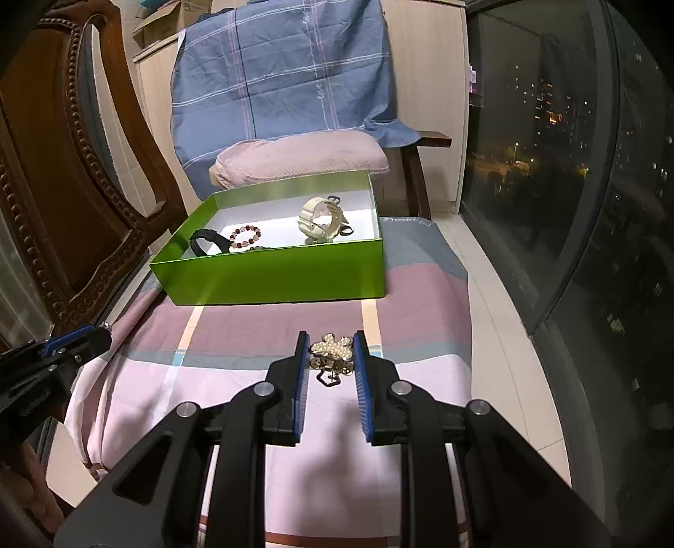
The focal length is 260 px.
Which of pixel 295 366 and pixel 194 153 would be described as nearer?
pixel 295 366

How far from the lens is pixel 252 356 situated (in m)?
0.233

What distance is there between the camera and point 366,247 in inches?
8.98

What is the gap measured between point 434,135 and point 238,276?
91.2cm

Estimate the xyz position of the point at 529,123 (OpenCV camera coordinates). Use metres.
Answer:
(0.636, -0.485, 0.547)

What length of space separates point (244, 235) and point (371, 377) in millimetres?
376

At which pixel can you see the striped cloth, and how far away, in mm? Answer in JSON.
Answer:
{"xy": [231, 383], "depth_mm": 212}

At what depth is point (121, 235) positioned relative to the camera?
27.0cm

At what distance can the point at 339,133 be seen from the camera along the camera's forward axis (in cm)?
63.8

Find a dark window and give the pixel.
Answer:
[590,190]

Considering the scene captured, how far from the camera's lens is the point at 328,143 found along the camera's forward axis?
547 mm

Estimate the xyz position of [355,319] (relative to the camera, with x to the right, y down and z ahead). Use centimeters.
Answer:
(2.2, 4.5, 25.5)

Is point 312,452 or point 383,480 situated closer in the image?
point 383,480

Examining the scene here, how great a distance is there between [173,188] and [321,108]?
0.761 metres

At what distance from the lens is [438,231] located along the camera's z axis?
38.7 cm

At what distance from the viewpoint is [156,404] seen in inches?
7.54

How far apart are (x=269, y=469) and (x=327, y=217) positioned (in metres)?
0.355

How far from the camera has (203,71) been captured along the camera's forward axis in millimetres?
742

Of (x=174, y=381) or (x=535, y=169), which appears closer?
(x=174, y=381)
